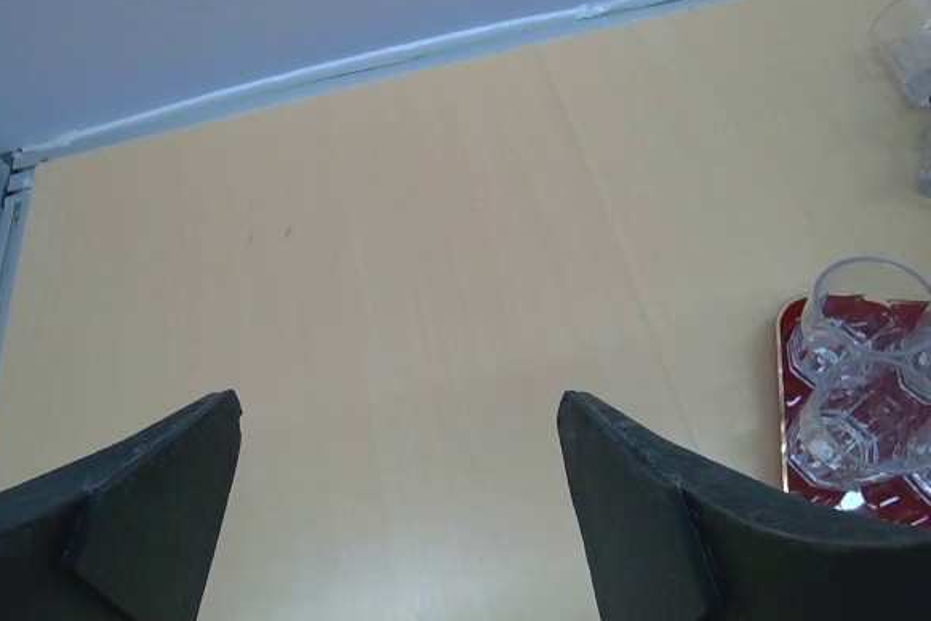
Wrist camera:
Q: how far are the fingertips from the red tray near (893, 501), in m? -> The gap is 0.343 m.
